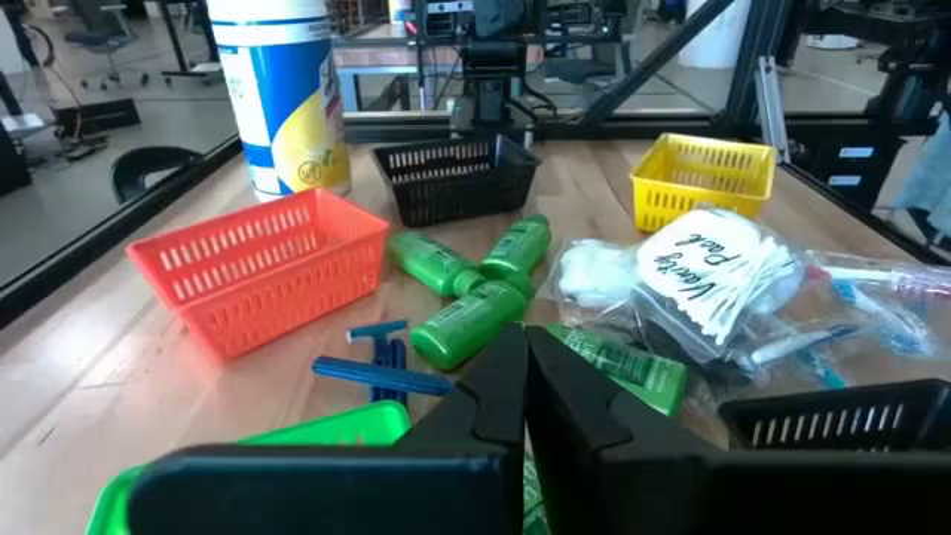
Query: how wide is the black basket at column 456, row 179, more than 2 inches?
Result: yes
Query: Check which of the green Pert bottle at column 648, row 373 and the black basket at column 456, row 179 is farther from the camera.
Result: the black basket
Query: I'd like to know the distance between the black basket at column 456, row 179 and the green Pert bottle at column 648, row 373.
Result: approximately 10.6 inches
